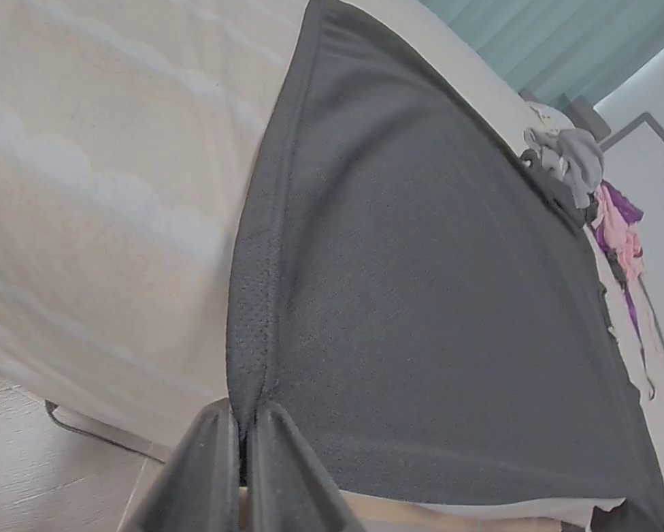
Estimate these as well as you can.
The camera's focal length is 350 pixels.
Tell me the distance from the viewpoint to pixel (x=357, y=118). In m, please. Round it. Maybe 0.22 metres.
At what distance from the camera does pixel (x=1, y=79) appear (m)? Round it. Depth: 0.08 metres.
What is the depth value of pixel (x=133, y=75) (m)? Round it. That's 0.13 metres.
